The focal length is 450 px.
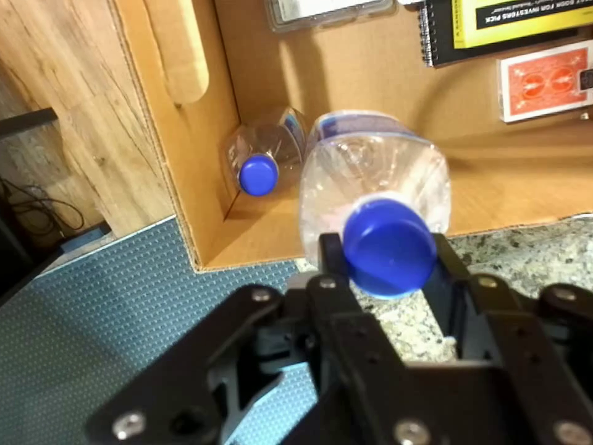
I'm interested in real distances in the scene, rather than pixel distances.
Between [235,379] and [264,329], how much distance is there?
1.4 cm

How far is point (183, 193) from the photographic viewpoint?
294 millimetres

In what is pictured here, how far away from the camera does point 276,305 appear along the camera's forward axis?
11.8 centimetres

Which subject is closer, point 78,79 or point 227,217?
point 227,217

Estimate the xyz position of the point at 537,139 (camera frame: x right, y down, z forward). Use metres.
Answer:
(0.242, -0.084, 0.452)

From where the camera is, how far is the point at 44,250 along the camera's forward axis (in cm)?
154.5

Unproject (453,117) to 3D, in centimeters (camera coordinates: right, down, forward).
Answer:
(17.7, -11.8, 50.7)

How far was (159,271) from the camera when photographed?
62.90 inches

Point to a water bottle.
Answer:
(377, 167)

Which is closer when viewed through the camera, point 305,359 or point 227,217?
point 305,359

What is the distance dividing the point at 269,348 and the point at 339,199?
89mm

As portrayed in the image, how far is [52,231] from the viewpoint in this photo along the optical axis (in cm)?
155.3

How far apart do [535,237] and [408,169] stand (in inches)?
12.81

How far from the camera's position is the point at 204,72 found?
308 millimetres

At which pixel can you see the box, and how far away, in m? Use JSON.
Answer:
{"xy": [196, 160], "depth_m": 0.335}

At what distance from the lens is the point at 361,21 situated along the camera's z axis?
475 millimetres

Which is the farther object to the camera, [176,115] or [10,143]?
[10,143]

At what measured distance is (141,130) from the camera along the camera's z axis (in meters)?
1.431

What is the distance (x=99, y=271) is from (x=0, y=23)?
0.812m
